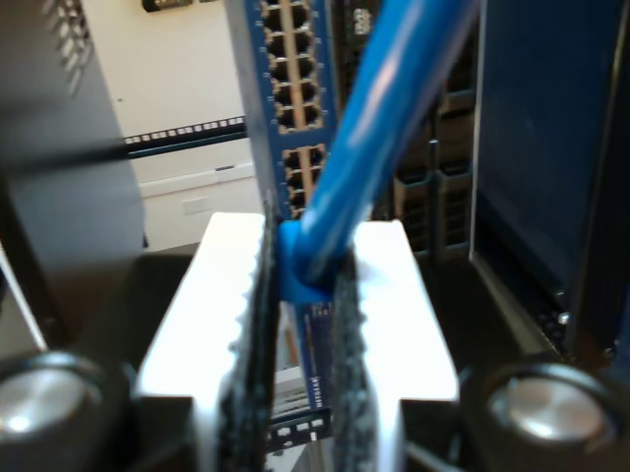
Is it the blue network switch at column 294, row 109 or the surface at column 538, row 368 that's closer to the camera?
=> The surface at column 538, row 368
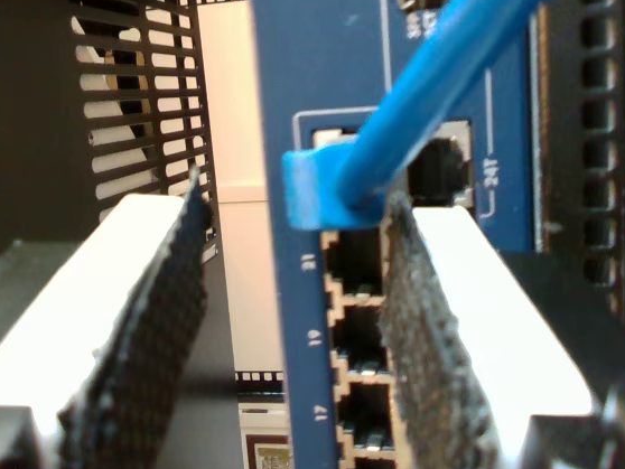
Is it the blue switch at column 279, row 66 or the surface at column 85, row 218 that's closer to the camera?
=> The blue switch at column 279, row 66
